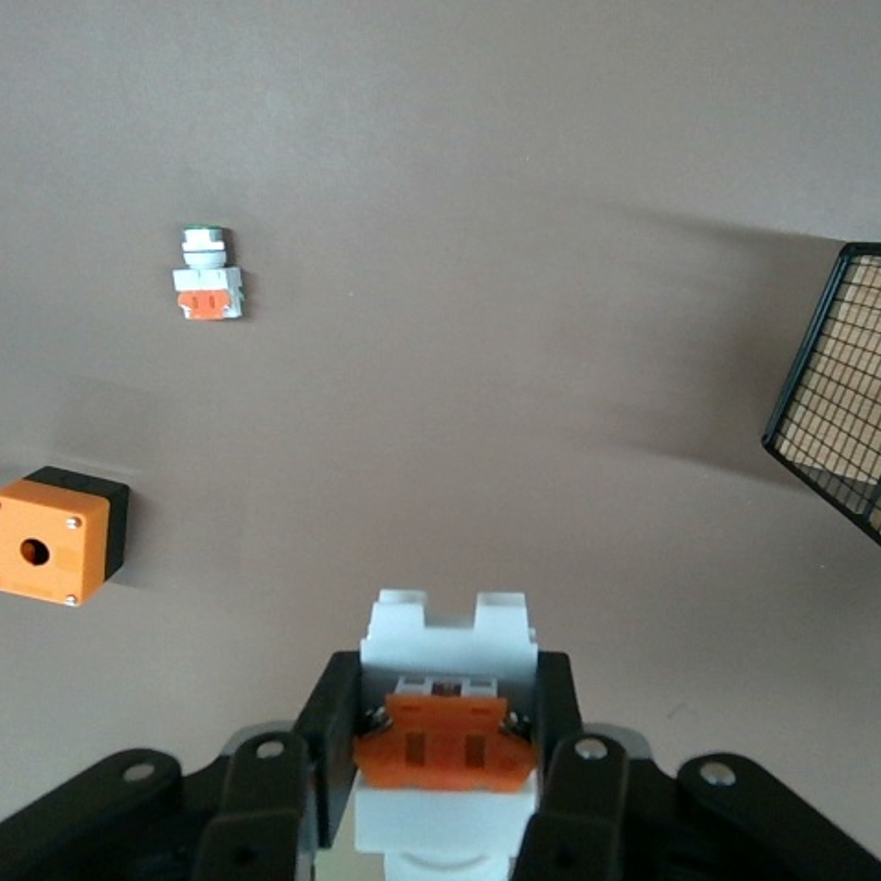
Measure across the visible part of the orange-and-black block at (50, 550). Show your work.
Real span ~ 9.9 cm
Opposite edges: (42, 598), (66, 470)
Apparent span = sqrt((66 - 42)**2 + (598 - 470)**2) = 130 px
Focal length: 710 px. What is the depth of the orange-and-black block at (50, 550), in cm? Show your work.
Distance = focal length * real span / apparent span = 710 * 9.9 / 130 = 54.1 cm
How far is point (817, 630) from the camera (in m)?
0.587
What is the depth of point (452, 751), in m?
0.137
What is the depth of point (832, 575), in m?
0.572
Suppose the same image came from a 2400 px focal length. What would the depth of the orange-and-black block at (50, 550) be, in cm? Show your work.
Distance = focal length * real span / apparent span = 2400 * 9.9 / 130 = 182.8 cm
